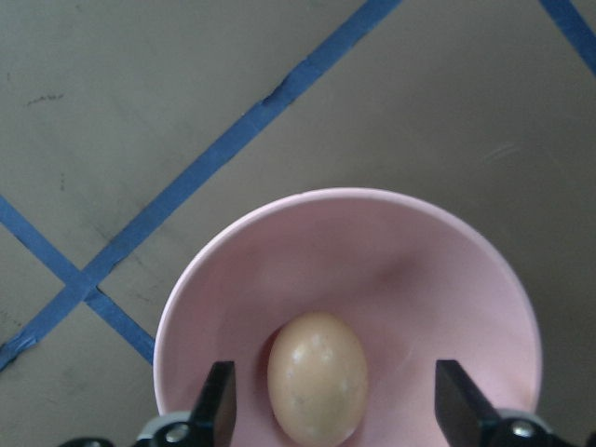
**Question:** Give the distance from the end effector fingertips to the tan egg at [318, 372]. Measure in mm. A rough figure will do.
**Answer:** 12 mm

